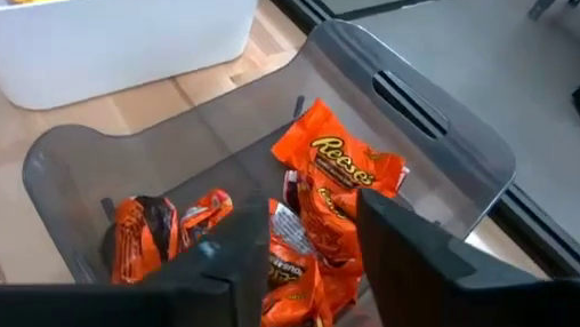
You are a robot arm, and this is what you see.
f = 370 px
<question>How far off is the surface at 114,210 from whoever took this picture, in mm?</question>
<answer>The camera sees the surface at 114,210 at a depth of 199 mm.</answer>
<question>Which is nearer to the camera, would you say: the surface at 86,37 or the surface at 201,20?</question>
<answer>Comparing the surface at 86,37 and the surface at 201,20, the smaller distance from the camera belongs to the surface at 86,37.</answer>
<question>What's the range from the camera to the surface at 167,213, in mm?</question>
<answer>The range from the camera to the surface at 167,213 is 197 mm.</answer>
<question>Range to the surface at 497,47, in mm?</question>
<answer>From the lens, the surface at 497,47 is about 2033 mm away.</answer>
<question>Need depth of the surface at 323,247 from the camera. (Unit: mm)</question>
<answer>The surface at 323,247 appears at a camera distance of 195 mm.</answer>
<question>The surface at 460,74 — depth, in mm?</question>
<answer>The surface at 460,74 is at a depth of 1814 mm.</answer>
